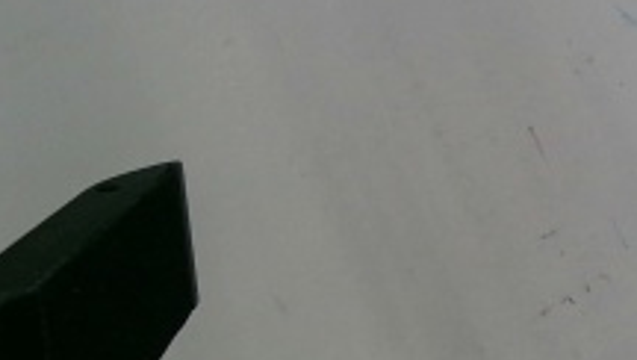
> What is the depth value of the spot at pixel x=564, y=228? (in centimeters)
25.4 centimeters
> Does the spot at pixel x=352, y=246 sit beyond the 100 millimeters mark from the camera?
yes
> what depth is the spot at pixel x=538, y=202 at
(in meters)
0.257 meters
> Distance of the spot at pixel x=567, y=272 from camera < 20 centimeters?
no
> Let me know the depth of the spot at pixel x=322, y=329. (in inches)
10.1 inches
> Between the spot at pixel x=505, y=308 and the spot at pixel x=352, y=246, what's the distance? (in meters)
0.066 meters
